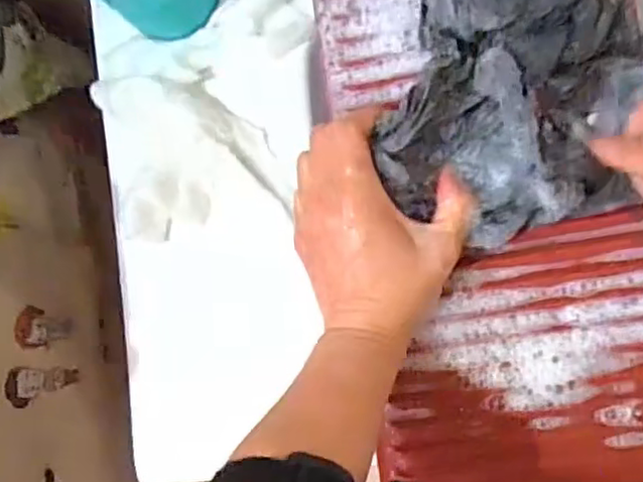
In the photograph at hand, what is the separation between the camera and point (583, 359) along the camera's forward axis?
384 mm

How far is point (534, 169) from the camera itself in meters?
0.370

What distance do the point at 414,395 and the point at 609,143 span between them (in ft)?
0.629

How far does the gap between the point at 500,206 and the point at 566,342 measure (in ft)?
0.308

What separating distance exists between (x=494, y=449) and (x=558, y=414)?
0.045m

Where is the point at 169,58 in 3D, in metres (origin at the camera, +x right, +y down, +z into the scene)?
(-0.106, -0.127, 0.491)

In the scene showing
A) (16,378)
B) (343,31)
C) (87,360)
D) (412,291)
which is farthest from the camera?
(87,360)

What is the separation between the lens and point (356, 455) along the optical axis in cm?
32.8

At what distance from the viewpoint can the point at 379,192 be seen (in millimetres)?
376

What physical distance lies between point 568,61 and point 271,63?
21.7 centimetres

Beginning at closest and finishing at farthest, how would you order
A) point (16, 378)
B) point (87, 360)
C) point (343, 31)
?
point (343, 31), point (16, 378), point (87, 360)

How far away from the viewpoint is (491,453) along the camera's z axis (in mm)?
394

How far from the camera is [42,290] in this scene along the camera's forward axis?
567 mm

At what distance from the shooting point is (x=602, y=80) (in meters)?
0.384

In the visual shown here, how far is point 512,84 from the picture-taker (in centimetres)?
36.4

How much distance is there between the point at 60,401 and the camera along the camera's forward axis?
569mm

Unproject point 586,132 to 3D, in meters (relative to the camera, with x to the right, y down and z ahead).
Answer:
(0.160, -0.065, 0.395)

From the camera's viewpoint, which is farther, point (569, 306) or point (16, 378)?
point (16, 378)

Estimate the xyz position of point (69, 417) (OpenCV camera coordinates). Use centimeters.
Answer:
(-21.5, 15.3, 57.6)

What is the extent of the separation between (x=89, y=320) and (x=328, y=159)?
33.6cm

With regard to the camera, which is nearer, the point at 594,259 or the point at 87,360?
the point at 594,259

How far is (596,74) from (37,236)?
44.8cm

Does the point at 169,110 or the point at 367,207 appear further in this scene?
the point at 169,110
